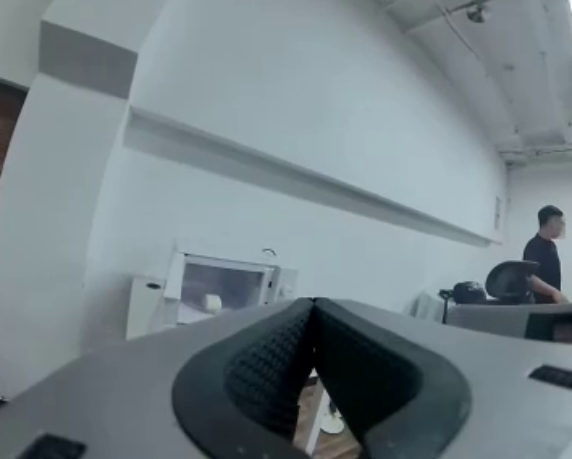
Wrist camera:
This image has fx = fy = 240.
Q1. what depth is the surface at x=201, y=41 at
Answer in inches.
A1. 35.3

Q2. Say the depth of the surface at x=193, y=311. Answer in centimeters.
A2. 82.5

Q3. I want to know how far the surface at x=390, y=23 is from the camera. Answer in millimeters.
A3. 1532

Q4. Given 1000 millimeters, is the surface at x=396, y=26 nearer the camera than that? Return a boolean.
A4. false

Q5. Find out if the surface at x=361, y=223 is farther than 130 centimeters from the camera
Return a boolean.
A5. true

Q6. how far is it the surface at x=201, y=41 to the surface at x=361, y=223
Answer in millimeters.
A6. 1525

